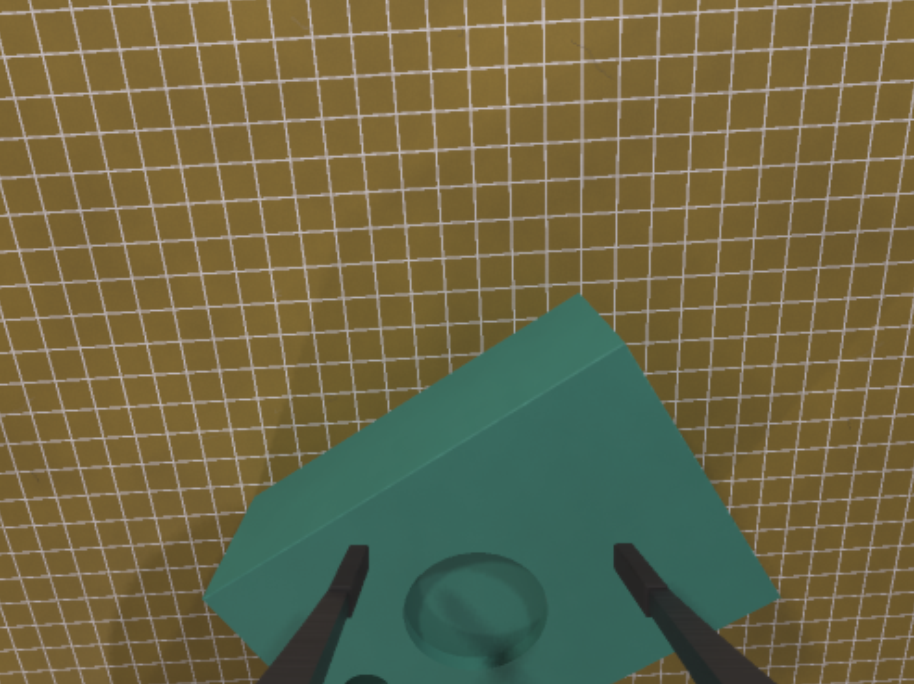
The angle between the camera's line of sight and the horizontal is 71 degrees.
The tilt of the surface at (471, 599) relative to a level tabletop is 0 degrees.
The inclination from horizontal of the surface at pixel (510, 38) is 0 degrees.
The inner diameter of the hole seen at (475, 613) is 4.6 centimeters.
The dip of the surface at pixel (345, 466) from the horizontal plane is 90 degrees.
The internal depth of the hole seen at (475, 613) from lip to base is 0.5 centimeters.
